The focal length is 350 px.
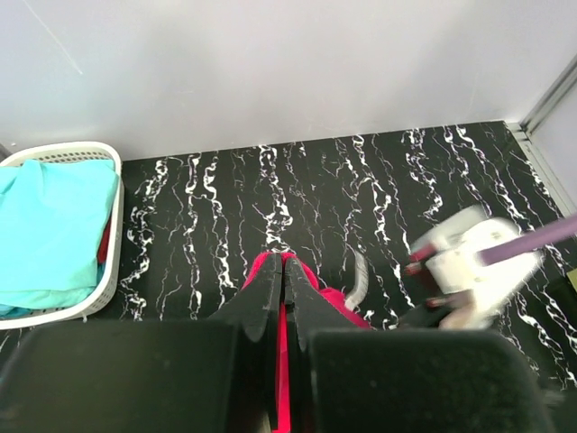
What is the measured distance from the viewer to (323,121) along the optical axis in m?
0.77

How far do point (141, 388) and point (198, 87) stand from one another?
68.1cm

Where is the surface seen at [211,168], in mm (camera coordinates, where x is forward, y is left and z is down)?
(776, 173, -114)

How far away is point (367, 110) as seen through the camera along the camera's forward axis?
2.512ft

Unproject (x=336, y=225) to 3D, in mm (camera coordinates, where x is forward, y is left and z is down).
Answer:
(709, -94, 12)

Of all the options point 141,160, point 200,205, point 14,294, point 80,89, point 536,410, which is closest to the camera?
point 536,410

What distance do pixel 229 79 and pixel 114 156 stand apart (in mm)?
267

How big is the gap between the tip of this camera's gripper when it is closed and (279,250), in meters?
0.53

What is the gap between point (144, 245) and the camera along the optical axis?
0.68 metres

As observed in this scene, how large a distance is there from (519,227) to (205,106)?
0.68m

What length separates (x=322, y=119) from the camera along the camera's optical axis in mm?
769

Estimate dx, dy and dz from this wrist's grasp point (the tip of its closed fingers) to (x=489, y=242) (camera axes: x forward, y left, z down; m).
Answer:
(0.030, -0.104, -0.008)

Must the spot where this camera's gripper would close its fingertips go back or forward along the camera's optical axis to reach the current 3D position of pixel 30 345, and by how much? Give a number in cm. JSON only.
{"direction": "back", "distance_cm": 11.6}

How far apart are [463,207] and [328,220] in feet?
0.95

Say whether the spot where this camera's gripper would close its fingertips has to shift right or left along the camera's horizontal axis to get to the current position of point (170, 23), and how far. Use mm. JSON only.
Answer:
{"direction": "left", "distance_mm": 180}

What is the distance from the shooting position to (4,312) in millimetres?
548

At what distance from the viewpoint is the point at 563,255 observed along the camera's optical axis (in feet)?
2.23

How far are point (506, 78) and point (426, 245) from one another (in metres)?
0.76

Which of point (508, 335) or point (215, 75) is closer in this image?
point (508, 335)

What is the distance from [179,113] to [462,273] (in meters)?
0.64

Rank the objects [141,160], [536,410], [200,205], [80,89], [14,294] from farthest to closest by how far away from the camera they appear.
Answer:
[141,160] > [200,205] > [80,89] > [14,294] > [536,410]

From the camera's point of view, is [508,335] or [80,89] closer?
[508,335]

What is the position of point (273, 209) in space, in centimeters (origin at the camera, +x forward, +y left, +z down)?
(72.5, 3.3, -2.1)

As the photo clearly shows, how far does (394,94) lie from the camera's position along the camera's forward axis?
0.74 metres

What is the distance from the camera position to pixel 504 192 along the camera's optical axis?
2.472 feet

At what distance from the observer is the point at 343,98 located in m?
0.72

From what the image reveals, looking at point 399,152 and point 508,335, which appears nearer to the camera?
point 508,335
